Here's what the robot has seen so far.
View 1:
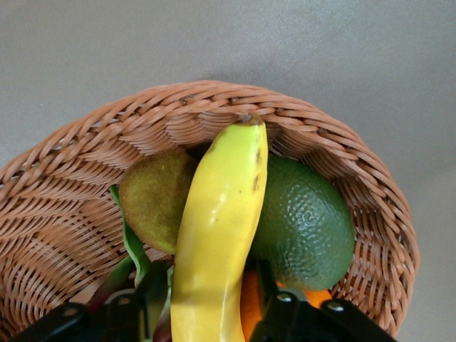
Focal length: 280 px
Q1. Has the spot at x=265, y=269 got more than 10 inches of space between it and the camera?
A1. No.

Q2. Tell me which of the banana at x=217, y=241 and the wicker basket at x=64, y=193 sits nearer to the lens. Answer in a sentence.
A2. The banana is nearer the lens.

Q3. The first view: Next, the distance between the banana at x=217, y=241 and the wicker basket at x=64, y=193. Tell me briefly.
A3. About 4.4 inches apart.

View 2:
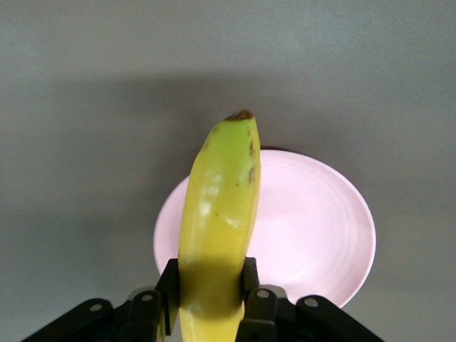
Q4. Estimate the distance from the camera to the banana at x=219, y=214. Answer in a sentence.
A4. That's 4.9 inches.

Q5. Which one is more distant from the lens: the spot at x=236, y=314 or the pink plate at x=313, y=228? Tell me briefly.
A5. The pink plate at x=313, y=228.

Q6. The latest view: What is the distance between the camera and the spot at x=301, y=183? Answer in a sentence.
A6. That's 9.5 inches.

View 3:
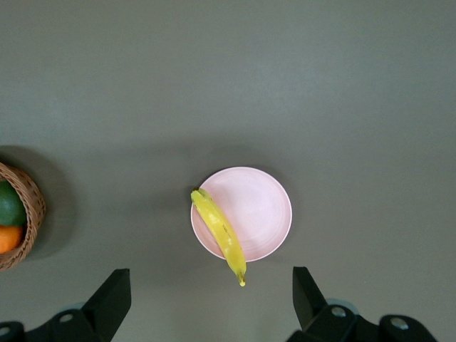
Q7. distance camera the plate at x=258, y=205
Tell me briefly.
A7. 21.7 inches.

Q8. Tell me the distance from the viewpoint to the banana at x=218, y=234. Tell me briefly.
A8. Looks like 20.7 inches.

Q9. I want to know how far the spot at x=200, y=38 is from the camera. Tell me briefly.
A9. Approximately 19.4 inches.

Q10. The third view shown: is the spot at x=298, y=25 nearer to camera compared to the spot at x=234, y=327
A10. Yes.

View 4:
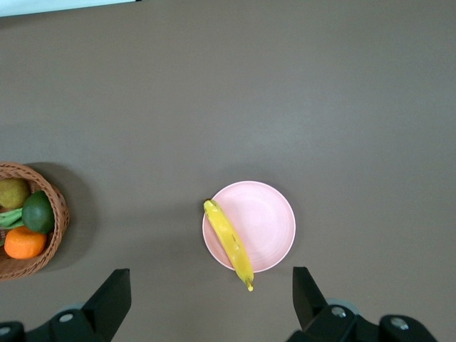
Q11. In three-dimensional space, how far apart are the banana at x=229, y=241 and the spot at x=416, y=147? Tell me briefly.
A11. Close to 17.5 inches.

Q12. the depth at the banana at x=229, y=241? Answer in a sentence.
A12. I'd say 22.1 inches.

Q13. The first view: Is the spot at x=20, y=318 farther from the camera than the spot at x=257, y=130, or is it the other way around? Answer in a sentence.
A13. My answer is the spot at x=20, y=318.

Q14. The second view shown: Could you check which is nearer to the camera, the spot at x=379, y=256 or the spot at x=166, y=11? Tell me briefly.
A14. Looks like the spot at x=166, y=11.

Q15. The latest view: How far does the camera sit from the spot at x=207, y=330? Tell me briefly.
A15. Roughly 24.4 inches from the viewpoint.

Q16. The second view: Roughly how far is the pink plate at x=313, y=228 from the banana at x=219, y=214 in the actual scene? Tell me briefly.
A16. Close to 6.4 inches.

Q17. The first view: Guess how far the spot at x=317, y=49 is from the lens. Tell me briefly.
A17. 7.5 inches from the camera.

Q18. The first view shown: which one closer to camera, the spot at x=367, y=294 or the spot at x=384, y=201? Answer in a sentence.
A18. That would be the spot at x=384, y=201.

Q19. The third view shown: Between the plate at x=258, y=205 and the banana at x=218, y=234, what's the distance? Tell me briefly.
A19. About 3.8 inches, straight-line.

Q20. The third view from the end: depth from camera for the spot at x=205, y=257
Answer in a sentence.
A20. Its depth is about 5.0 inches.

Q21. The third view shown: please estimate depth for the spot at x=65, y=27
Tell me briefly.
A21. Around 19.6 inches.

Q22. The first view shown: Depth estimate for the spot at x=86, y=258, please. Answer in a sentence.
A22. I'd say 8.5 inches.

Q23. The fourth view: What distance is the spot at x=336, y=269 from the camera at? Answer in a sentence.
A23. I'd estimate 23.7 inches.

